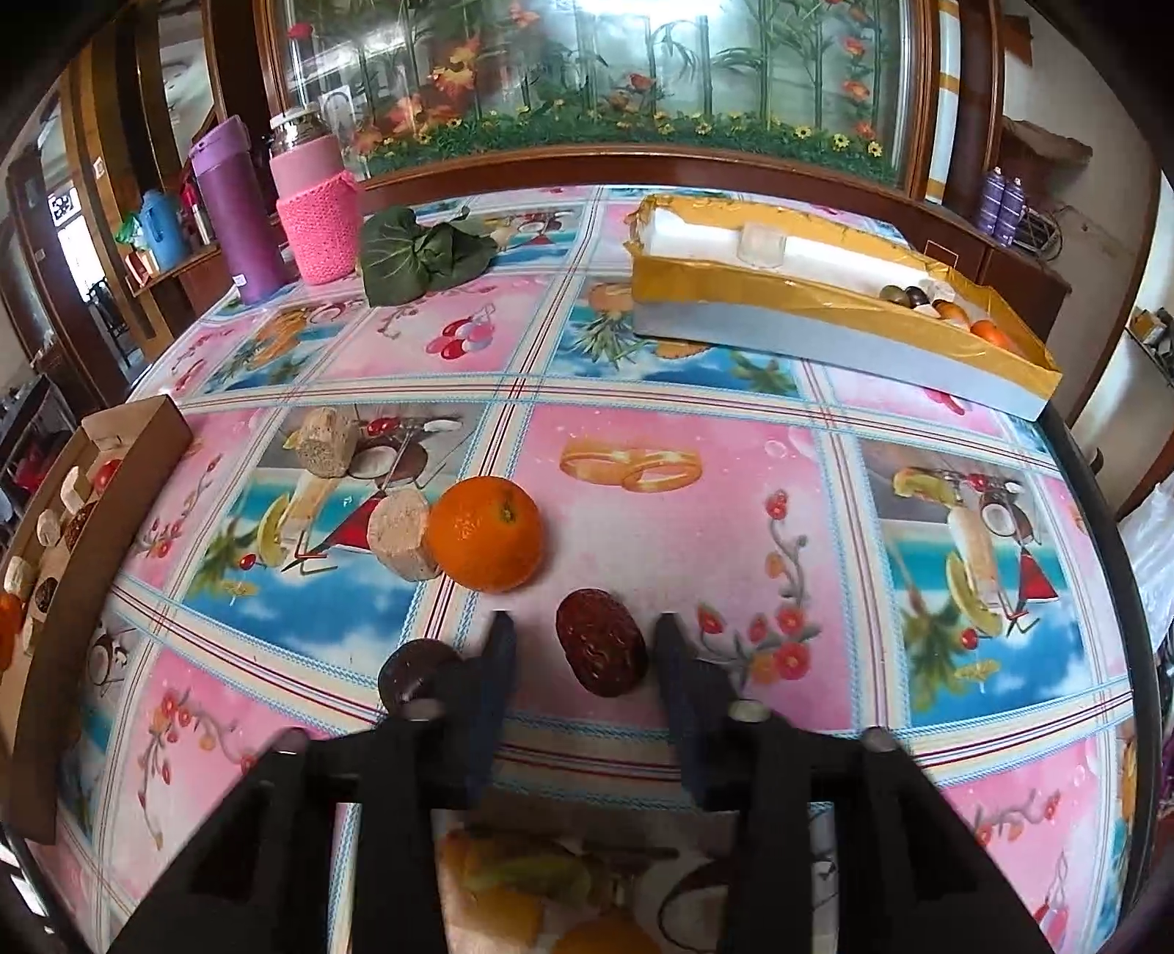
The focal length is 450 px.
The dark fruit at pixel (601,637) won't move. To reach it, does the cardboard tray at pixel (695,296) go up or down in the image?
Down.

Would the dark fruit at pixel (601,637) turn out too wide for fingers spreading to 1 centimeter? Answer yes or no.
Yes.

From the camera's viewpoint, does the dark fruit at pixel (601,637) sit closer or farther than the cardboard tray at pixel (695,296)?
Closer.

